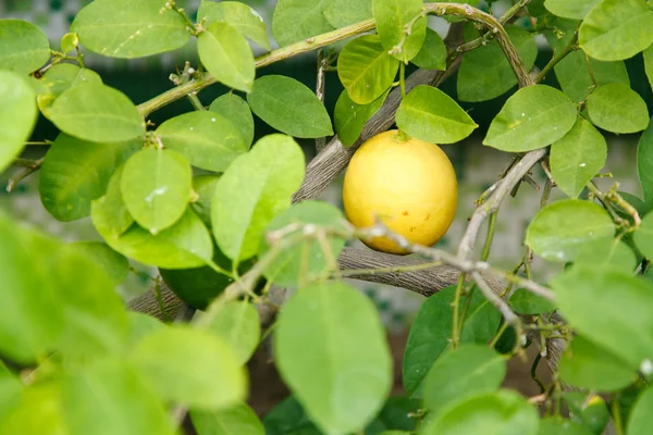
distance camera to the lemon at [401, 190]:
665mm
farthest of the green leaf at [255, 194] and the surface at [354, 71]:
the surface at [354, 71]
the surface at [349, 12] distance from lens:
664mm
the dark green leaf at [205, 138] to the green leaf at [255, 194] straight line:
78mm
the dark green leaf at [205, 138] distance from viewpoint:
595mm
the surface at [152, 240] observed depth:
555mm
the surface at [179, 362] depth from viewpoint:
424mm
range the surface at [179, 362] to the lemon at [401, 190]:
272mm
